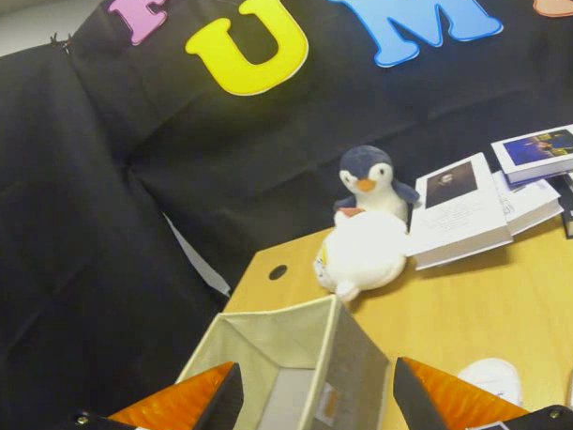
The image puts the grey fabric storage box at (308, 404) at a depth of 0.192 meters.
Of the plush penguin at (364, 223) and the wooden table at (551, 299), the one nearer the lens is the wooden table.
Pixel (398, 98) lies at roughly 0.671 meters from the camera.
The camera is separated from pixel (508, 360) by 0.243 meters.
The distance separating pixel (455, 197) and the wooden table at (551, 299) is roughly 0.266 meters.
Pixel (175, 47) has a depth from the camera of 0.761 meters.
